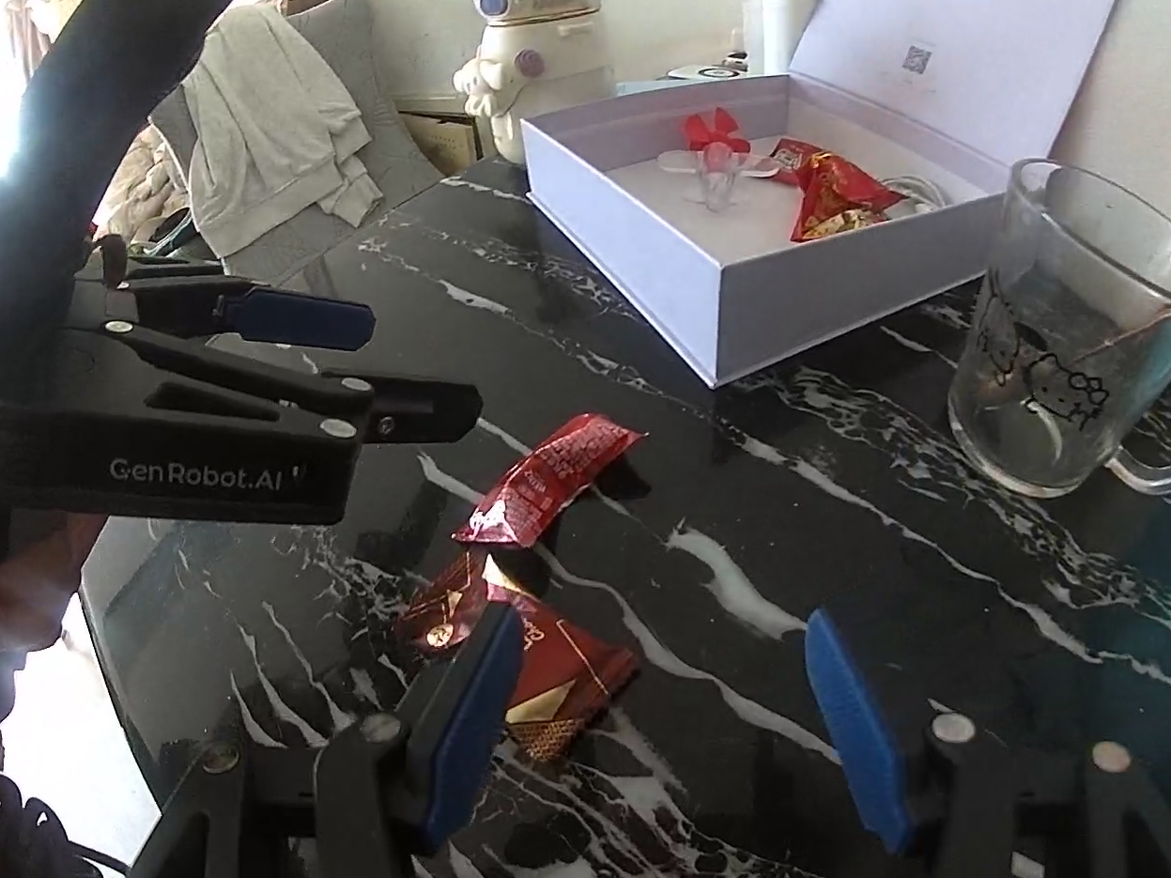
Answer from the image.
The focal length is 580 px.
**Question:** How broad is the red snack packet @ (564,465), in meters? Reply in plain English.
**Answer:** Side to side, the width of the red snack packet @ (564,465) is about 0.023 meters.

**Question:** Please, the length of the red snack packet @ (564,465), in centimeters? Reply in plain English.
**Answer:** The longest measurement of the red snack packet @ (564,465) is around 6.1 centimeters.

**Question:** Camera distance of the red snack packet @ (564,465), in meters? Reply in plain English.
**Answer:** From the viewpoint of this photo, the red snack packet @ (564,465) is 0.201 meters away.

